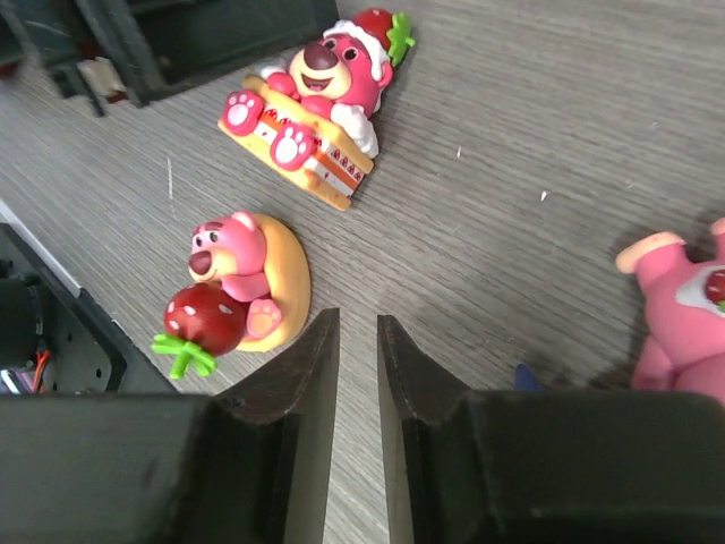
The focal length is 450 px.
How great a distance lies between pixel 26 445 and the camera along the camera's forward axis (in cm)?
3.2

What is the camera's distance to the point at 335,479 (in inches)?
7.46

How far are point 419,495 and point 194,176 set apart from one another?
21.9 cm

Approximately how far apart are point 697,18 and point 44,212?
391 mm

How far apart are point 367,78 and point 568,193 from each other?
0.258 ft

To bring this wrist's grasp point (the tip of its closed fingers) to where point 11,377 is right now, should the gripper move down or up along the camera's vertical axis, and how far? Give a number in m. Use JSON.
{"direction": "down", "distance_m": 0.064}

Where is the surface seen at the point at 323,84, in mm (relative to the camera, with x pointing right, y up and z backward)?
(-14, 64, -152)

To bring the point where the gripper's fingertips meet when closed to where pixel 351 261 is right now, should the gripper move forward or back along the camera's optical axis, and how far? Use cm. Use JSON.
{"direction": "forward", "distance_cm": 3.7}

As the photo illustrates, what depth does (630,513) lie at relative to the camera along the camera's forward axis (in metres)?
0.029

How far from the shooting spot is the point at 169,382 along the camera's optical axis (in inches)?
9.87

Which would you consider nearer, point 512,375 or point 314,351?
point 314,351

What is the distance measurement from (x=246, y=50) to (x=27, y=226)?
29.5 centimetres

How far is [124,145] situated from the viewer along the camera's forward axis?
0.900ft

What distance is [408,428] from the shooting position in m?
0.068

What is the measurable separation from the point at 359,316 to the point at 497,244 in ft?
0.208

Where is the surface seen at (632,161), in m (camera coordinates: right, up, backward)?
(0.082, 0.034, -0.134)

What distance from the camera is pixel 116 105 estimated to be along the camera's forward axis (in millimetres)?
279

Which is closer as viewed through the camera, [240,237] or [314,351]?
[314,351]

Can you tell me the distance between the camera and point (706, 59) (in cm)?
12.5

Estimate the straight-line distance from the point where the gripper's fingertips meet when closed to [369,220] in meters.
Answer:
0.051

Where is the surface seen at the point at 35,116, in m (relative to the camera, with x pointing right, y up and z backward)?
(-0.252, 0.119, -0.337)

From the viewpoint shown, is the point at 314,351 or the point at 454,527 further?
the point at 314,351

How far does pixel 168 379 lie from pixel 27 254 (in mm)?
175

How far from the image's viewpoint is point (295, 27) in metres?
0.158

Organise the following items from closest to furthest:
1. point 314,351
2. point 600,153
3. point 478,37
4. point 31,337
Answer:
1. point 314,351
2. point 600,153
3. point 478,37
4. point 31,337

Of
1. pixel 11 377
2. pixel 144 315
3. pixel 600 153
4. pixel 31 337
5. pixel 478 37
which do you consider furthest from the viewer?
pixel 11 377

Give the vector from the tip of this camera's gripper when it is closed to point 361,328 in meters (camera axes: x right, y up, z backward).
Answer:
(0.002, -0.005, -0.034)
